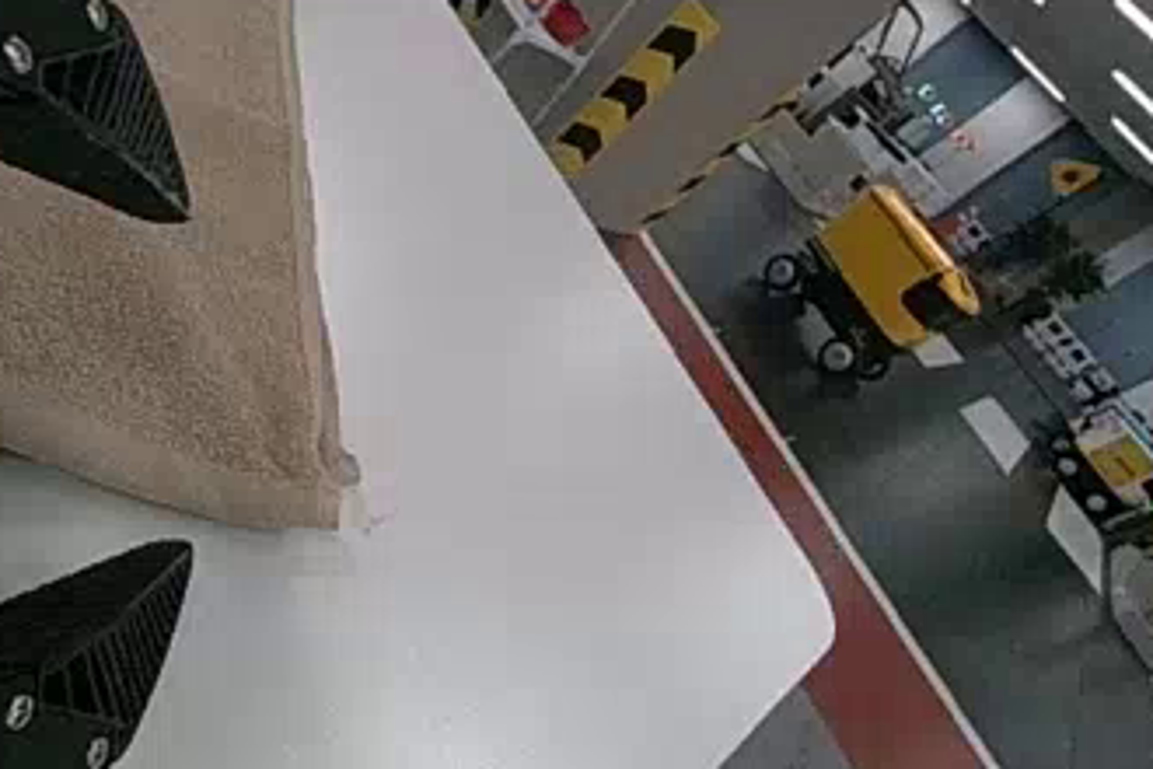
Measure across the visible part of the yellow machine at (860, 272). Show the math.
Actual size ≈ 71.7 cm
Edge pixels: (828, 224), (910, 346)
Size in the image = √((910 - 828)² + (346 - 224)²) = 147 px
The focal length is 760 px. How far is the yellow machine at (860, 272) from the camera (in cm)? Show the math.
Distance = focal length × actual size / size in the image = 760 × 71.7 / 147 = 370.7 cm
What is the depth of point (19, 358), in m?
0.208
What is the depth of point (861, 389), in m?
4.147
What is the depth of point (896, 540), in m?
3.101
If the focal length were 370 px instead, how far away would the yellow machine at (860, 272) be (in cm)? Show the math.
Distance = focal length × actual size / size in the image = 370 × 71.7 / 147 = 180.5 cm
